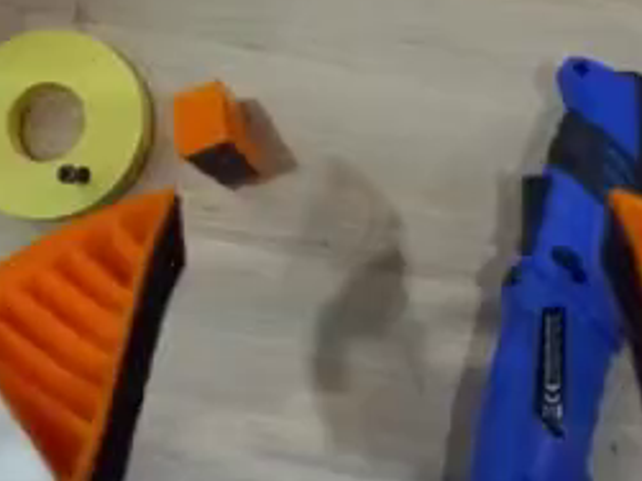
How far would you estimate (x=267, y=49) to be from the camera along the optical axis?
0.439m

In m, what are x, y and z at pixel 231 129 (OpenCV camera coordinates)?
(-0.034, -0.043, 0.362)

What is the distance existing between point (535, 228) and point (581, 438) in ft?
0.281

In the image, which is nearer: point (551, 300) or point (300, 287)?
point (551, 300)

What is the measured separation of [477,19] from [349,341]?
0.161 metres

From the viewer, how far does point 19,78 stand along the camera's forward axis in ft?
1.422

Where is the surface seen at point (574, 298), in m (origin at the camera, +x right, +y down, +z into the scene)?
(0.102, 0.023, 0.376)

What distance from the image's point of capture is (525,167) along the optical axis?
1.386ft

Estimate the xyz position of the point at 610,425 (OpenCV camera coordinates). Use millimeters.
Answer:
(126, 81, 411)

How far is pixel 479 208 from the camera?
1.389 feet

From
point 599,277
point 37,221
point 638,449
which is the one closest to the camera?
point 599,277

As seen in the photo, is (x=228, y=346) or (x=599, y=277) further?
(x=228, y=346)

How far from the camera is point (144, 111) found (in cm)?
43.0

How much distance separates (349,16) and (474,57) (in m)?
0.062

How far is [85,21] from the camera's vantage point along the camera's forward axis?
17.66 inches

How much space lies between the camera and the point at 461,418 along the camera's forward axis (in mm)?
417

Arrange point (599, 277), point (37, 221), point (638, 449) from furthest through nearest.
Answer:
point (37, 221) → point (638, 449) → point (599, 277)

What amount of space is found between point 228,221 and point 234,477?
11.3 cm

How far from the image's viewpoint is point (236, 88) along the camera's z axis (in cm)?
43.9

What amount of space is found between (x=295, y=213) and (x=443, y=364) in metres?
0.095

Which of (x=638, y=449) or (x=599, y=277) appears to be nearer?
(x=599, y=277)

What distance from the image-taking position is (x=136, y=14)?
1.465 feet

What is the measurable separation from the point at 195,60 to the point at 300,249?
103 millimetres
